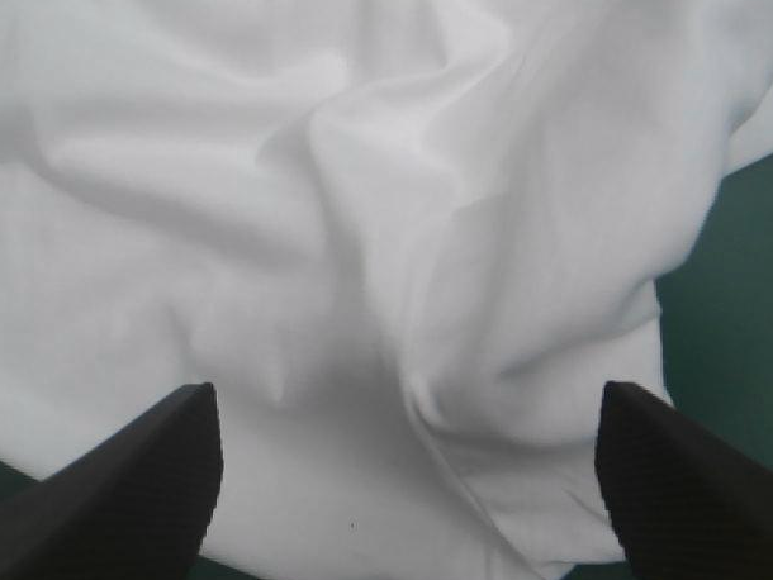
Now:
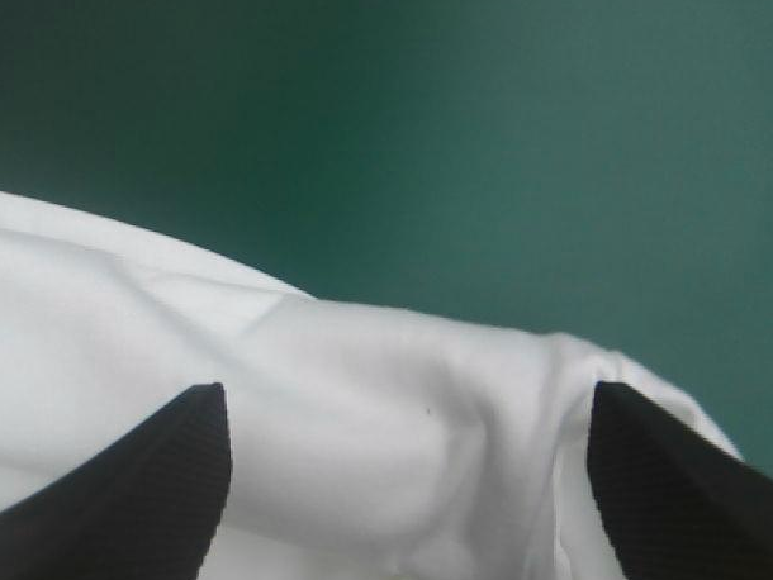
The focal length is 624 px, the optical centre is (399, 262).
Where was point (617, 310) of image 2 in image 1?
out of view
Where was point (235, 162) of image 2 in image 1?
out of view
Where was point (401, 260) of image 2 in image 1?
out of view
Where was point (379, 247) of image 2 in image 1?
out of view
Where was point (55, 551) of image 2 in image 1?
on the gripper
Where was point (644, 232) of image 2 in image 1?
out of view
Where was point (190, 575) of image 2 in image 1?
on the gripper
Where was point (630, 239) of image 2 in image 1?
out of view
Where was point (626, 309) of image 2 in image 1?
out of view
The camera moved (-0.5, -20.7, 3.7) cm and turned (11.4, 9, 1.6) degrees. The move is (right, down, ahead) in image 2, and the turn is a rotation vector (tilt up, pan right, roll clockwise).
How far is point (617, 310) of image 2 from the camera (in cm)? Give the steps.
In image 1: out of view, so can't triangulate
Estimated depth ≈ 18.7 cm
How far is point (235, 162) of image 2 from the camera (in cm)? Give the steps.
In image 1: out of view, so can't triangulate
Estimated depth ≈ 21.0 cm
